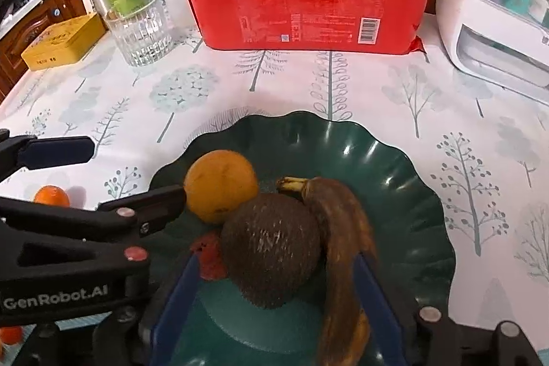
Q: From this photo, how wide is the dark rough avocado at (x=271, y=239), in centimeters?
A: 6.3 cm.
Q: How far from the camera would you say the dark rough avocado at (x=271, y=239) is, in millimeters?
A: 165 mm.
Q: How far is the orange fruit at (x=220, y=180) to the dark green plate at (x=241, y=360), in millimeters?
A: 125 mm.
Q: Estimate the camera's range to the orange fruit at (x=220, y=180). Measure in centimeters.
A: 19.4 cm.
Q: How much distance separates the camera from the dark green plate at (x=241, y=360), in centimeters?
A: 17.0 cm.
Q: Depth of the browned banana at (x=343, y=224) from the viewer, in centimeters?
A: 18.4 cm.
